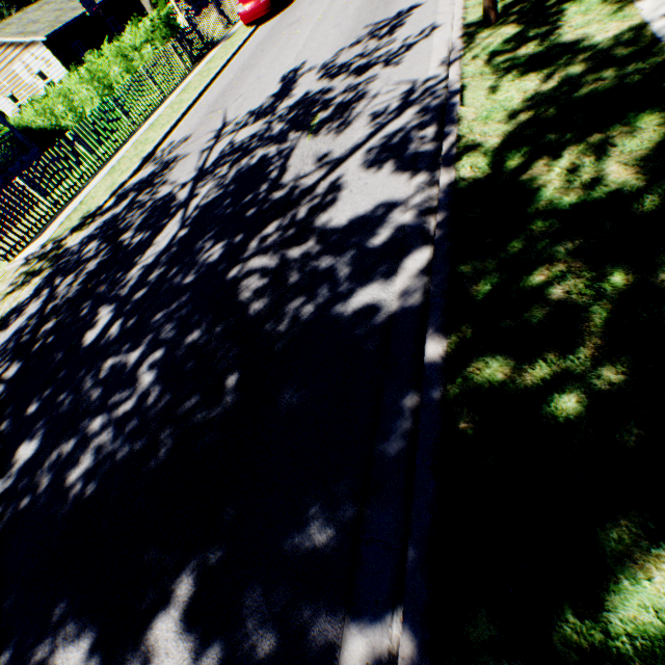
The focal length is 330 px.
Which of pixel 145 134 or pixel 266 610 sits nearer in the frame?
pixel 266 610

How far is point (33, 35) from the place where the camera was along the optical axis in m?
23.8

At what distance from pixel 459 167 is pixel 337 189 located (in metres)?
1.68

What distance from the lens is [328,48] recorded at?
8.59 meters

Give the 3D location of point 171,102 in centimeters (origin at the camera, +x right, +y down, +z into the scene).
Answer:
(-640, -918, 1326)

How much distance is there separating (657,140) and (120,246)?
8227 mm

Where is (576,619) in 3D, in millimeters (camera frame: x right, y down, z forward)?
(1108, 1306, 1512)

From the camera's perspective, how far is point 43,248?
907 cm

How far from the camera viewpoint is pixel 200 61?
16250 millimetres

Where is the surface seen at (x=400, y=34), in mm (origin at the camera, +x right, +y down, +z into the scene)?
(1426, -6239, 6969)

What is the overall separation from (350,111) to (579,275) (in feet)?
16.9

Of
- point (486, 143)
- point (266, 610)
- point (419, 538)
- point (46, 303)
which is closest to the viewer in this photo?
point (419, 538)

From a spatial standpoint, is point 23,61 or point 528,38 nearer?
point 528,38

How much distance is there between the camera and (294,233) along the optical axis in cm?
446

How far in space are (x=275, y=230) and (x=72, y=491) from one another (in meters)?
3.86

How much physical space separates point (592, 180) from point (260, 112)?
764cm

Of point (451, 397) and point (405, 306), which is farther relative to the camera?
point (405, 306)

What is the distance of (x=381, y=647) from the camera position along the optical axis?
1.83 metres

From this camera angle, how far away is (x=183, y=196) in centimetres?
697

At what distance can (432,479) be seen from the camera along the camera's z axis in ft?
6.77

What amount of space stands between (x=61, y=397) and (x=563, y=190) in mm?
6362

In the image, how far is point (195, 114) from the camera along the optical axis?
35.5 ft

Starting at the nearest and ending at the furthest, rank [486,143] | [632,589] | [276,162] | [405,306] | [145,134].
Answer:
[632,589], [405,306], [486,143], [276,162], [145,134]
